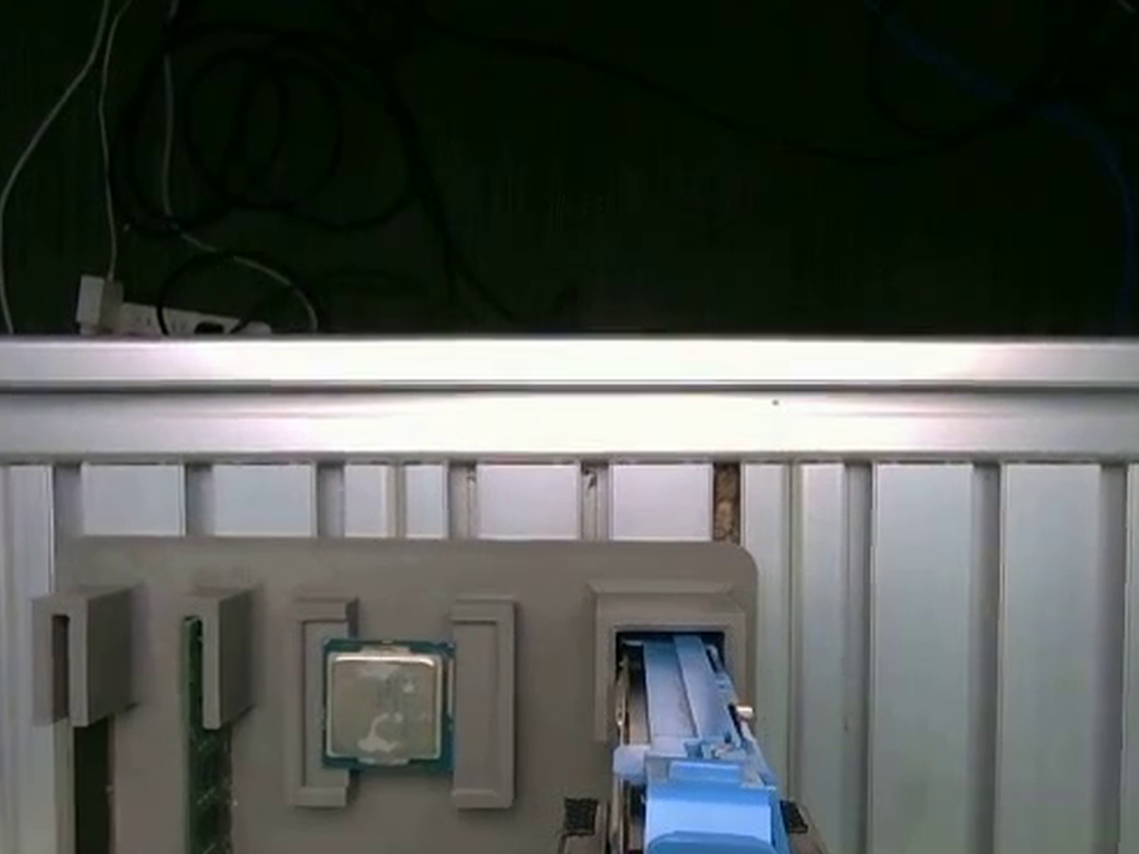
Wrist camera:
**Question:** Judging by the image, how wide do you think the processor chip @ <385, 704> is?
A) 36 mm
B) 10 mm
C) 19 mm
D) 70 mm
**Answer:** A) 36 mm

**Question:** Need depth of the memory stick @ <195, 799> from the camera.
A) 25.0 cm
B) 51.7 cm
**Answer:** A) 25.0 cm

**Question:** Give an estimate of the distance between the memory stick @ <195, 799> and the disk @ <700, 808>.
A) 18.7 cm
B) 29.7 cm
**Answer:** A) 18.7 cm

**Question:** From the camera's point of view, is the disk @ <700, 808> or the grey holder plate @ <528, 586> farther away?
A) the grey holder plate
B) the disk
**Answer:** A) the grey holder plate

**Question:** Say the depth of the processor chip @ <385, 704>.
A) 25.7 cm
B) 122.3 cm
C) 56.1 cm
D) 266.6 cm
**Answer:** A) 25.7 cm

